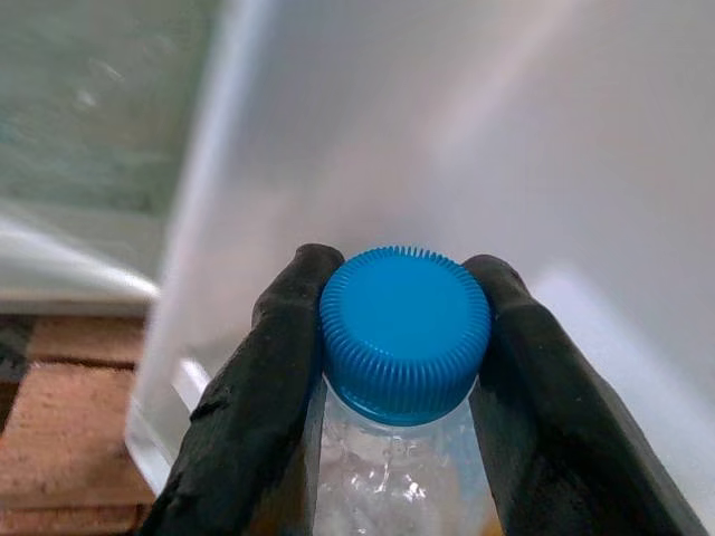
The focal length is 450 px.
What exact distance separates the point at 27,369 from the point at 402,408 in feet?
1.111

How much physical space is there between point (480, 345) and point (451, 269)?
0.051ft

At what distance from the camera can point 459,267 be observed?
3.30 inches

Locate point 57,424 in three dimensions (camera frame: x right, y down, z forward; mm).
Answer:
(-201, 108, 301)

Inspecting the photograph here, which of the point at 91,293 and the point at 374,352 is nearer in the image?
the point at 374,352

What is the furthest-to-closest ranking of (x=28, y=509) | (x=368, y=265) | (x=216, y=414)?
(x=28, y=509), (x=368, y=265), (x=216, y=414)

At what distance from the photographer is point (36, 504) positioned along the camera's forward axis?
0.966ft

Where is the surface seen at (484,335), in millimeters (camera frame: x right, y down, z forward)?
(21, 12, 74)

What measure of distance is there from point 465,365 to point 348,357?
0.73 inches

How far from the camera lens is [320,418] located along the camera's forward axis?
0.075 metres

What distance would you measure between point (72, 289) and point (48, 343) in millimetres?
46

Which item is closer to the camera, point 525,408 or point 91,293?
point 525,408

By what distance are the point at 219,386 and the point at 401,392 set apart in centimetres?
2.7

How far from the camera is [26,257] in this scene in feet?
0.978

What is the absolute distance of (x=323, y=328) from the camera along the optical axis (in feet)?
0.246

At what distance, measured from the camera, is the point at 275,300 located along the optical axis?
0.247 feet

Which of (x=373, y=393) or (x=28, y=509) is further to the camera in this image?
(x=28, y=509)

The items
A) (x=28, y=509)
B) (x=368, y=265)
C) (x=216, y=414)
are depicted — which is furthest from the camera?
(x=28, y=509)

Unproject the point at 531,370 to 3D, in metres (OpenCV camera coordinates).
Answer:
(0.024, 0.015, 0.064)

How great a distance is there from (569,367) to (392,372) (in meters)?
0.025

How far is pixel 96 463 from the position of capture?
30.2cm

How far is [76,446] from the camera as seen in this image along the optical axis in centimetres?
30.0

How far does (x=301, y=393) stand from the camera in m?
0.060
